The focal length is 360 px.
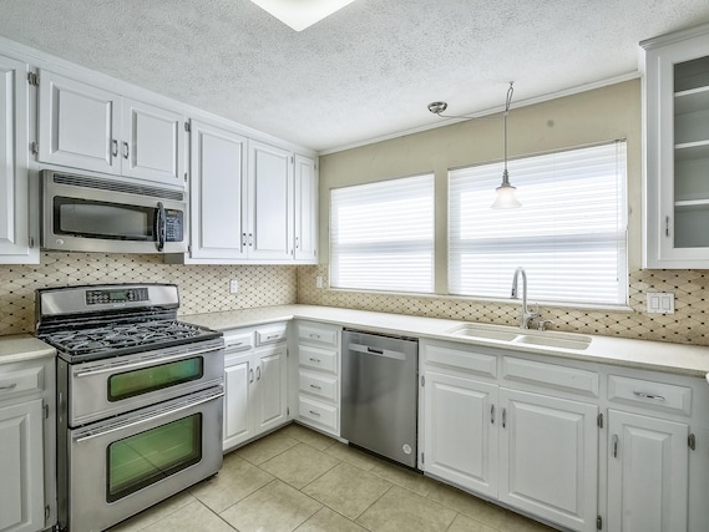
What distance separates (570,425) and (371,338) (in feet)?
3.96

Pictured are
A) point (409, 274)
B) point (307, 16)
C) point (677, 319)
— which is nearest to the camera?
point (307, 16)

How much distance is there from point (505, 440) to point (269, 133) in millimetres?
2801

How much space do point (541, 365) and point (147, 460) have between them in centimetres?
213

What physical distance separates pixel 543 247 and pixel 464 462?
145cm

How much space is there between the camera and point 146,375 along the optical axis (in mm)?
1913

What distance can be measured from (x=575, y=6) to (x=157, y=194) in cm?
244

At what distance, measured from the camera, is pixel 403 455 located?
2.34 meters

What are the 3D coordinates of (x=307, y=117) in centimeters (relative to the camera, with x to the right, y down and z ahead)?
(-36, -112, 273)

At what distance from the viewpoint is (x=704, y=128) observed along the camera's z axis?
5.63 feet

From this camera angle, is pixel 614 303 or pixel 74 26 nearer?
pixel 74 26

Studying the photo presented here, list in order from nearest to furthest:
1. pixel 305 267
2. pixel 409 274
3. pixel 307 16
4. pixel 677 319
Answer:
pixel 307 16 < pixel 677 319 < pixel 409 274 < pixel 305 267

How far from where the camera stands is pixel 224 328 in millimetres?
2420

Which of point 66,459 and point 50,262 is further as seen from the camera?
point 50,262

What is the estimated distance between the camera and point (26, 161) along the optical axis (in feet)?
6.16

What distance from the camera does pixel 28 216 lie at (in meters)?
1.90

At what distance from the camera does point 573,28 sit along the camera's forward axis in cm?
168

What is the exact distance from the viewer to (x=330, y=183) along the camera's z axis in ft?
11.6

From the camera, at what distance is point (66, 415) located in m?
1.69

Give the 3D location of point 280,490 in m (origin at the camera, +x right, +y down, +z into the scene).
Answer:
(-0.44, 1.35, 2.17)

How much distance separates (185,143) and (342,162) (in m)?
1.42

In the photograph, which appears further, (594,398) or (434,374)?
(434,374)

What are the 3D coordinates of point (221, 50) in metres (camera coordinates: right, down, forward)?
(-0.69, -1.11, 1.87)
